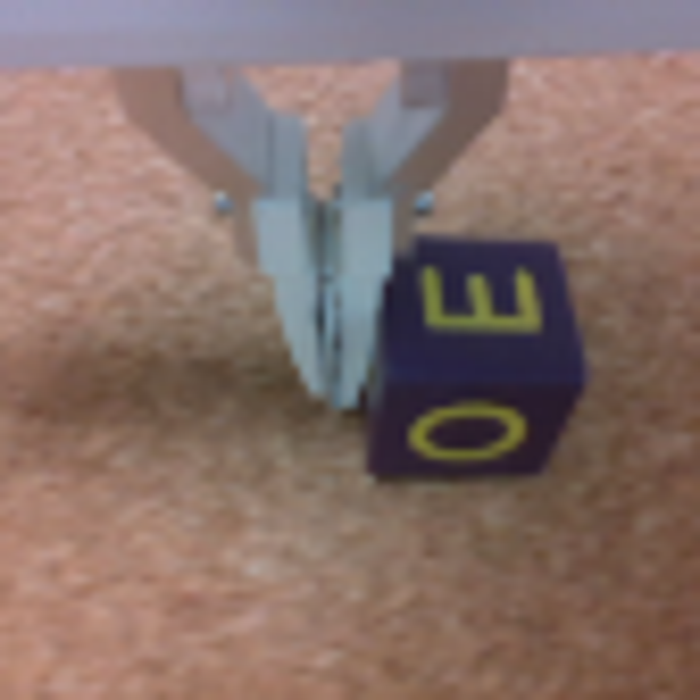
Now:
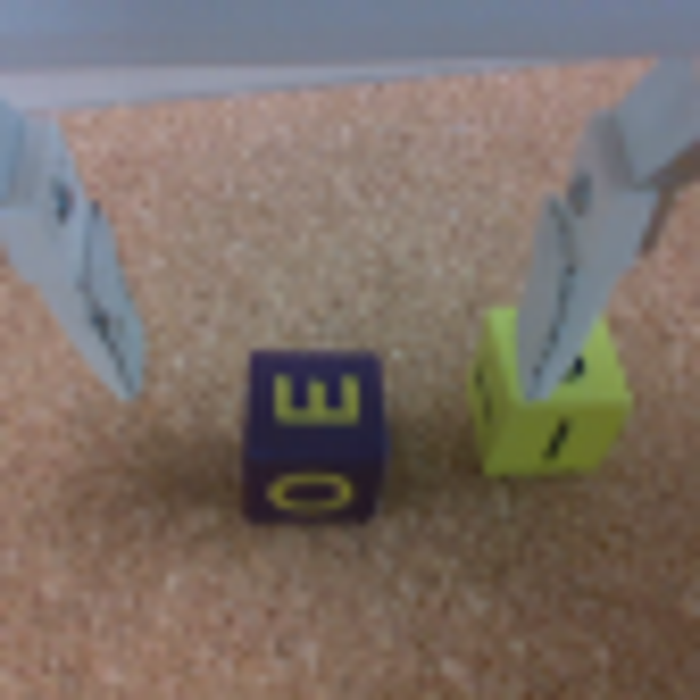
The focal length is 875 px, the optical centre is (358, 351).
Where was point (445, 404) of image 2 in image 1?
out of view
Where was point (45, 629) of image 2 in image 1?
[496, 561]
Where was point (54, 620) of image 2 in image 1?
[504, 551]
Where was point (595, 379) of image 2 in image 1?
out of view
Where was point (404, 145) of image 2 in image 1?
out of view
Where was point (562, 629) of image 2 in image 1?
out of view
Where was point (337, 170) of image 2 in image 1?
out of view
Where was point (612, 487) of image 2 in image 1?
out of view
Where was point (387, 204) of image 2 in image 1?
out of view
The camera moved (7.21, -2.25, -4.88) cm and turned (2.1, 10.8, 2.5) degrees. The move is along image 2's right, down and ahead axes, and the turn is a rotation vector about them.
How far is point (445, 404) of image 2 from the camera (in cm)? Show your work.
Same point in image 1: out of view, so can't triangulate
Estimated depth ≈ 26.9 cm
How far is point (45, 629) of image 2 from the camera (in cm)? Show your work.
Same point in image 1: (496, 561)
Lens distortion: small
Without the rotation = (496, 561) rotated by (-2.1, -10.8, -2.5) degrees = (340, 590)
Shift in x = 340 − 45 = 295 px
Pixels from centre = 340 − 358 = -18 px
Depth = (focal length × move right − pixels from centre × move ahead) / shift = (875 × 7.21 − (-18) × (-4.88)) / 295 = (6308.75 − 87.84) / 295 = 6220.91 / 295 = 21.1 cm
